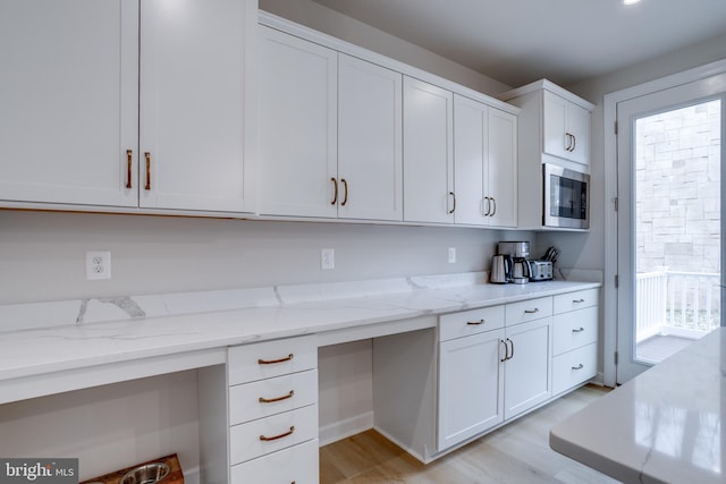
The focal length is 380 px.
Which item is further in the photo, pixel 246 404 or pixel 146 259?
pixel 146 259

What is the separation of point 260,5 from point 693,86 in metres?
3.01

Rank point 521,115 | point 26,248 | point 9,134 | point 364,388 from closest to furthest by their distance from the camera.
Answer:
1. point 9,134
2. point 26,248
3. point 364,388
4. point 521,115

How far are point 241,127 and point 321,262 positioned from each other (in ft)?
2.95

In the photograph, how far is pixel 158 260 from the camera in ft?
5.68

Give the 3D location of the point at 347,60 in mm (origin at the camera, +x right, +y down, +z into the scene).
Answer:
(-80, -943, 1974)

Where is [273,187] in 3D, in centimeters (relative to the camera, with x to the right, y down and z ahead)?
(-41, -25, 175)

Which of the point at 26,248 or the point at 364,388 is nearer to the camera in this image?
the point at 26,248

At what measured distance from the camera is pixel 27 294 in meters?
1.47

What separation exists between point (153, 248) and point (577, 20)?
2.79 m

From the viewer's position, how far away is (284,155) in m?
1.78

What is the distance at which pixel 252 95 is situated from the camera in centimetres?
163

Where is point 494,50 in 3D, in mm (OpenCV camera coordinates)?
(951, -1391, 2756)

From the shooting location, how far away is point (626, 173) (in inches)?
120

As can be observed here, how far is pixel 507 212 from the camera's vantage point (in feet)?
9.37

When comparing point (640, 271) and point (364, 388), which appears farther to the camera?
point (640, 271)

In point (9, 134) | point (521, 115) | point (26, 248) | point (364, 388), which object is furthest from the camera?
point (521, 115)

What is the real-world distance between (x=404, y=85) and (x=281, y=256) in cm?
121

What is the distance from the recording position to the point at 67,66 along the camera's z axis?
1275 millimetres

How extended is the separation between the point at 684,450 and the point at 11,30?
6.46 feet

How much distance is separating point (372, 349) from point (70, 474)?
5.12ft

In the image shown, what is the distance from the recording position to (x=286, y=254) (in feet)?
6.87

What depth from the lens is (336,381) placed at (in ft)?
7.56
